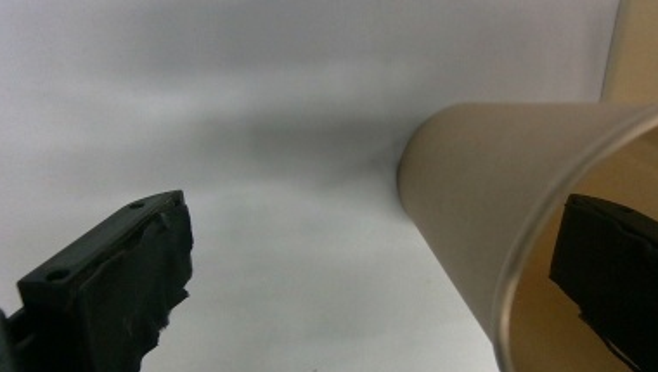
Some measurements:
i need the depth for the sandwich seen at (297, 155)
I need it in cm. Not in frame
Is the point at (620, 234) out past 20 centimeters from the camera? No
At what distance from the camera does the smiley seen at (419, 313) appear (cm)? No smiley in this image
